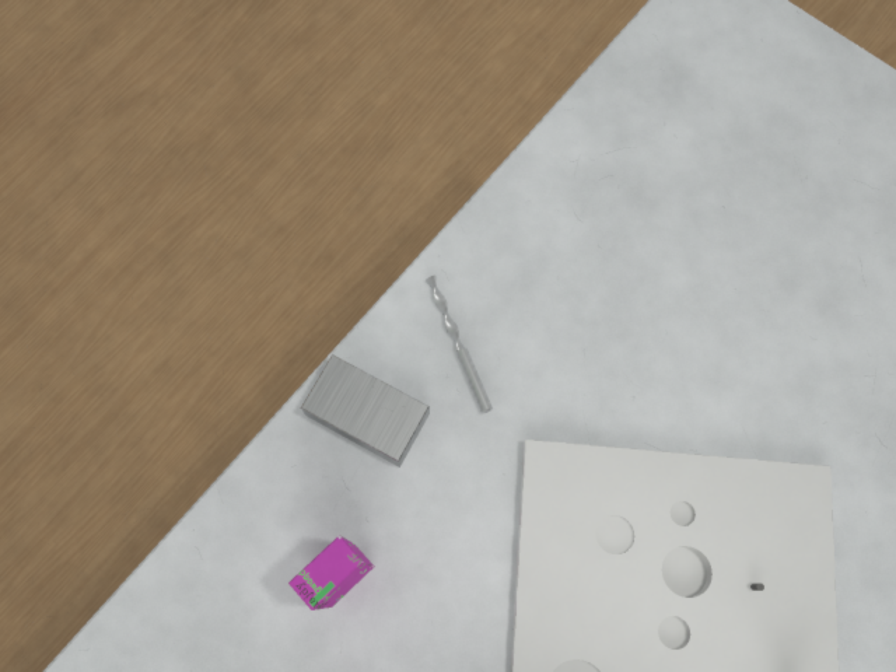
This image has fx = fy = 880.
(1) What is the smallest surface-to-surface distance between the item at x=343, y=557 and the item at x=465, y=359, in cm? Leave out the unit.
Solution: 11.8
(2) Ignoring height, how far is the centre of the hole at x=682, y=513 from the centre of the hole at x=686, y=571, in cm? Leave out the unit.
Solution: 3.5
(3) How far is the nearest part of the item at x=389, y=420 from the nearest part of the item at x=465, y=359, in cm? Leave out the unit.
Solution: 3.2
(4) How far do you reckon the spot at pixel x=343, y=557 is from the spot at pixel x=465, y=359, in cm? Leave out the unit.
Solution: 17.7
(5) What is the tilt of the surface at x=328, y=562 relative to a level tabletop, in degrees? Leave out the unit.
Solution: 0
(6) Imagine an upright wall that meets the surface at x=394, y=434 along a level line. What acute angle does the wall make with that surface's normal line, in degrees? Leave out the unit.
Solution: 0
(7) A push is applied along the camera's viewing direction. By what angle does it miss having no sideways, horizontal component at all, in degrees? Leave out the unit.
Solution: 16
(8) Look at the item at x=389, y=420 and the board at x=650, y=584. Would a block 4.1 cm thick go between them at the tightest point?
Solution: Yep.
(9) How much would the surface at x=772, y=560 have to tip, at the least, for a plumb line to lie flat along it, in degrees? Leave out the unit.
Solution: 90
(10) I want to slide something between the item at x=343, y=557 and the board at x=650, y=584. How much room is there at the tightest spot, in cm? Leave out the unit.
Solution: 9.0
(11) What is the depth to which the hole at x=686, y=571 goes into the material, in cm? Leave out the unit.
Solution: 1.1
